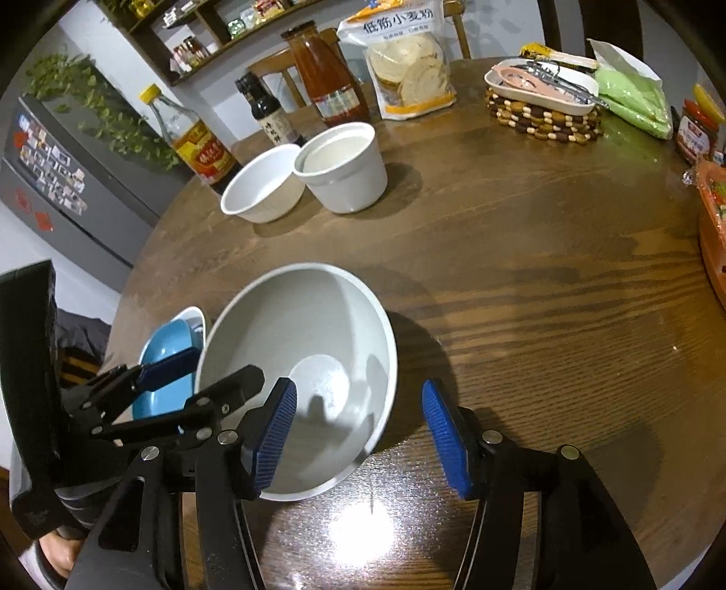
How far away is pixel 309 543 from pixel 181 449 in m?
0.131

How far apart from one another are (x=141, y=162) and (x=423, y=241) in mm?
1394

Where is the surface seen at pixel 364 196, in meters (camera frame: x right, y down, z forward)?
(0.003, -0.103, 0.236)

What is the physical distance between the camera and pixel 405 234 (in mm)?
223

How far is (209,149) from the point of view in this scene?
321 millimetres

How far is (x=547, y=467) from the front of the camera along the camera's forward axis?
0.061 metres

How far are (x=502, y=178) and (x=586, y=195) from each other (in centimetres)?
8.3

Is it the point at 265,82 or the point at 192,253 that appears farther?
the point at 265,82

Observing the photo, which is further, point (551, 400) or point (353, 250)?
point (353, 250)

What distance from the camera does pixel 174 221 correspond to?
47.4 cm

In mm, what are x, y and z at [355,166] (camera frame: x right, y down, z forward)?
(-4, -116, 204)

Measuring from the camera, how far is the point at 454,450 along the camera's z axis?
0.078 m

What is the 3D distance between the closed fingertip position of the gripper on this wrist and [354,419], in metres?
0.045

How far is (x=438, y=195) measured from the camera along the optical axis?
0.755ft

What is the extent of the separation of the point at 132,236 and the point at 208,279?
1.174 m

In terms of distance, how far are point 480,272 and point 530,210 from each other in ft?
0.256

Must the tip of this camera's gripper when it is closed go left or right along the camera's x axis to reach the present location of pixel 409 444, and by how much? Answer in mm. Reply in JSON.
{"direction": "right", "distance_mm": 29}

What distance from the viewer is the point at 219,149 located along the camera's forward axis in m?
0.334

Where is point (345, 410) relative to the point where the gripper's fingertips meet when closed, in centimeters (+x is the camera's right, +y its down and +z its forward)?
(-1.1, 2.7, 4.1)

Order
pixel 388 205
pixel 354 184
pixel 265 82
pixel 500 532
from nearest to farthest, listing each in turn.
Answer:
pixel 500 532 → pixel 354 184 → pixel 388 205 → pixel 265 82

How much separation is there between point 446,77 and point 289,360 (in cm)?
38.1

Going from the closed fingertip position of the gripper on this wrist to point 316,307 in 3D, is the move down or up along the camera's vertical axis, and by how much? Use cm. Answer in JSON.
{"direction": "up", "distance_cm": 3.9}

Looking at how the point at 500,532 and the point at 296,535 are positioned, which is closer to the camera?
the point at 500,532

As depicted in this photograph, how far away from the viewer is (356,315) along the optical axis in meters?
0.165

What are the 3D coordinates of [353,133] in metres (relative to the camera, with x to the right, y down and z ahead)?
(-0.007, -0.173, 0.235)

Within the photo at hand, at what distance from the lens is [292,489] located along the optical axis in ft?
0.379

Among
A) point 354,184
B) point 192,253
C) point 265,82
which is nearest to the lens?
point 354,184
